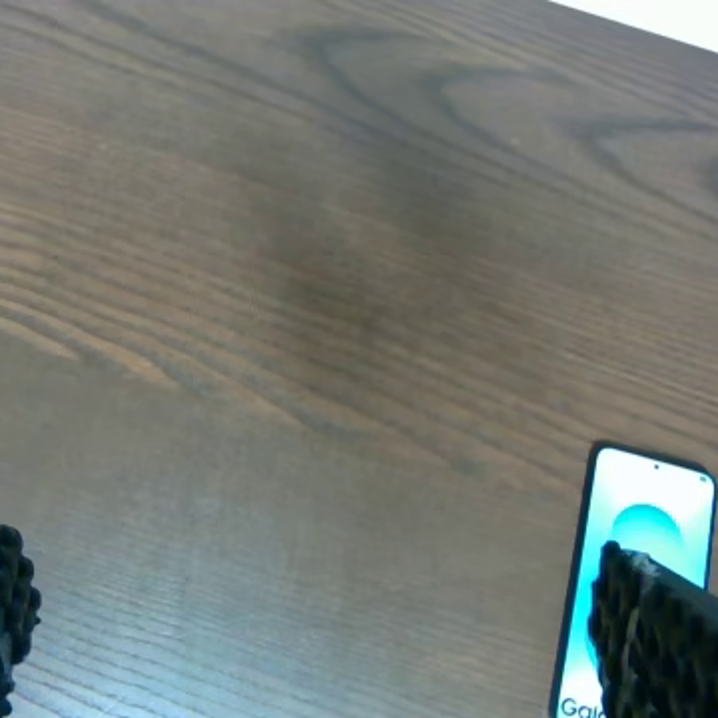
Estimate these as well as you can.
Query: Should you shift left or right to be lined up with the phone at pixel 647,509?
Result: For alignment with the phone at pixel 647,509, the direction of travel is right.
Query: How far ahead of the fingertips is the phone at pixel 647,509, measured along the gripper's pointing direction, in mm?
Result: The axial distance from the jaws to the phone at pixel 647,509 is 225 mm.
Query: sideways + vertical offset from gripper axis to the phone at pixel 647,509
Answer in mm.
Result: In the gripper's frame, pointing the fingers straight at the phone at pixel 647,509 calls for a shift of 189 mm right and 168 mm down.
